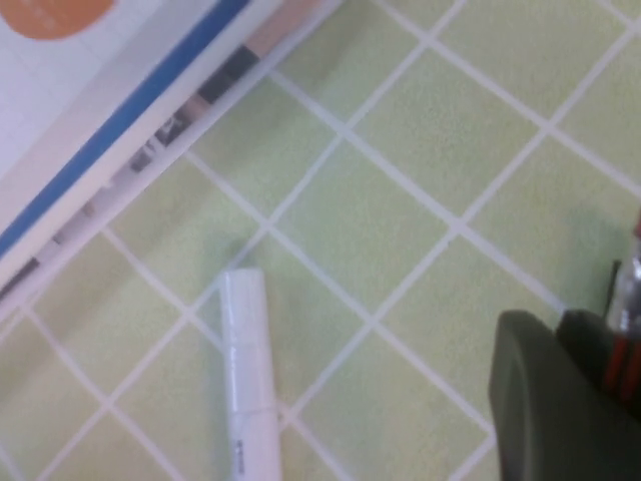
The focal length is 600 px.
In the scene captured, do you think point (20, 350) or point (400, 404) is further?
point (20, 350)

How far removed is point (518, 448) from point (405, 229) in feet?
0.297

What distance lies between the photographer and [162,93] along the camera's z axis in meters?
0.200

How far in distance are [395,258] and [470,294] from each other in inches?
0.99

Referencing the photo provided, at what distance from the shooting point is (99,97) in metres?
0.189

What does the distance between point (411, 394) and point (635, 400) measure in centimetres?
10.1

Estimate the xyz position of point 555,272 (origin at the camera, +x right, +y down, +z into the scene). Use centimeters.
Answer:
(7.1, 0.7, 17.9)

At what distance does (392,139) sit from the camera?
0.196m

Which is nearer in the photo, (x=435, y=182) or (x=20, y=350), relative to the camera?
(x=435, y=182)

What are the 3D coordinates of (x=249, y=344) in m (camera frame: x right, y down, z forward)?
(-0.019, 0.030, 0.185)

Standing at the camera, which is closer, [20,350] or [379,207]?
[379,207]

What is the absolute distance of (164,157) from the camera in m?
0.212

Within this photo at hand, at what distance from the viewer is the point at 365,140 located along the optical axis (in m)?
0.198

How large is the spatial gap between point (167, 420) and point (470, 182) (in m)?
0.123

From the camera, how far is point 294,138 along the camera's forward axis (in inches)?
8.02

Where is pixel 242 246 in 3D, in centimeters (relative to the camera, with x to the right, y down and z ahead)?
(-2.3, 0.0, 20.2)

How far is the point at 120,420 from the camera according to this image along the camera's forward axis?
0.664 ft

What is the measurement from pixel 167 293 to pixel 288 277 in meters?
0.043

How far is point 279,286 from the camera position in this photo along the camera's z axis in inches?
7.74

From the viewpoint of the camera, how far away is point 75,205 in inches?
8.27

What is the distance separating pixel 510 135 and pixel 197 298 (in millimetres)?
113
